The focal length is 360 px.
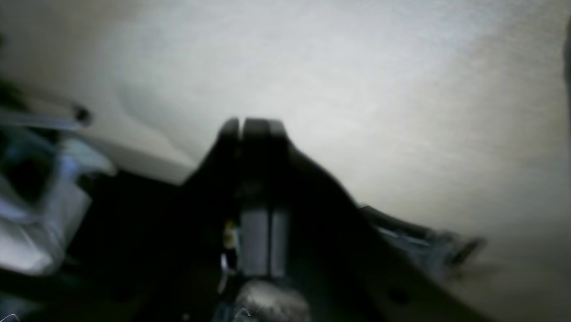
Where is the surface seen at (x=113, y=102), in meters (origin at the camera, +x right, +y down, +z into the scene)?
(-0.641, -0.216, 1.293)

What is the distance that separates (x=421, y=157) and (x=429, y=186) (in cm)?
17.3

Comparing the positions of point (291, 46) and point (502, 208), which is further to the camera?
point (502, 208)

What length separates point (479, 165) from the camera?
1.101m

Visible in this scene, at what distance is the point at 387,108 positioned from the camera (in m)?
0.985

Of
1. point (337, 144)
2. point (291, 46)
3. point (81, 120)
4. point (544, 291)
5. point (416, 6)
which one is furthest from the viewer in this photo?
point (544, 291)

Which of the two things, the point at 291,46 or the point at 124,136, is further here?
the point at 124,136

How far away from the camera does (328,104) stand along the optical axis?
103.1 cm

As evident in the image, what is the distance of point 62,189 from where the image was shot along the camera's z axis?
1.524 m

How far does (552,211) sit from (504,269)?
1.900 feet

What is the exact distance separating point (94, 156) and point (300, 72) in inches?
49.18

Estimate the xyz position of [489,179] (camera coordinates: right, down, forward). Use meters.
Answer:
(0.626, 0.059, 1.144)

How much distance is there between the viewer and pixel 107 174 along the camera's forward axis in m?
1.768

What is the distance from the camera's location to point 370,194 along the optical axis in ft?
4.623

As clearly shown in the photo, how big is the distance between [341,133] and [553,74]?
0.526 m

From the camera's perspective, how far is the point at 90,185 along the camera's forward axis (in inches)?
67.30

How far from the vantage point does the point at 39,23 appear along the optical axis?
1.024 metres

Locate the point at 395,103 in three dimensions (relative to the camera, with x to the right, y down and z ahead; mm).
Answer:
(287, -151, 964)

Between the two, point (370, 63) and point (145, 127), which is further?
point (145, 127)

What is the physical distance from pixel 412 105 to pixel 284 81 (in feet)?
1.125

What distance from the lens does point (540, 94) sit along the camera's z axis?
837mm

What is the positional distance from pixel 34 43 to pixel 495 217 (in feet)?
5.517

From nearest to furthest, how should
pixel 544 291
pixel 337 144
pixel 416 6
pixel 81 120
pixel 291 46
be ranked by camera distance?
pixel 416 6 → pixel 291 46 → pixel 337 144 → pixel 81 120 → pixel 544 291
